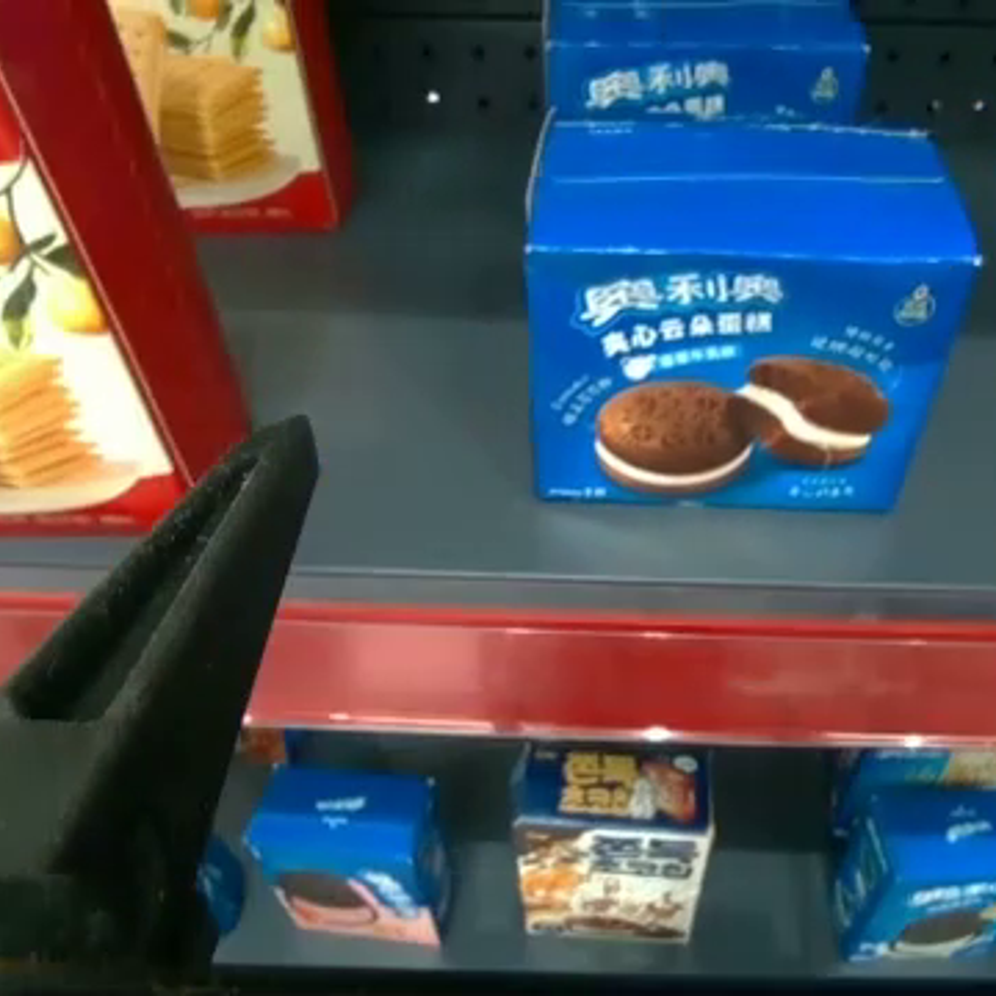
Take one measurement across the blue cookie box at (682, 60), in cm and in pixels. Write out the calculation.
True span ≈ 11.1 cm
Edges: (546, 60), (867, 60)
Apparent span = 867 - 546 = 321 px
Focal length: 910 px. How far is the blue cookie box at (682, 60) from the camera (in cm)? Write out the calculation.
Depth = focal length × true span / apparent span = 910 × 11.1 / 321 = 31.5 cm
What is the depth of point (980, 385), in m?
0.327
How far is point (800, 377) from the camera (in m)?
0.251
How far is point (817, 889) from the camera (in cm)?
61.0
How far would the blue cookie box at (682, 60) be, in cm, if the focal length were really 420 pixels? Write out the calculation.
Depth = focal length × true span / apparent span = 420 × 11.1 / 321 = 14.5 cm
